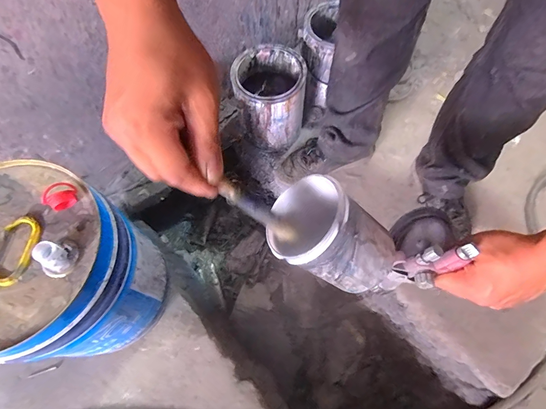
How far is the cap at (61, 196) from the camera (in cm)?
43.0
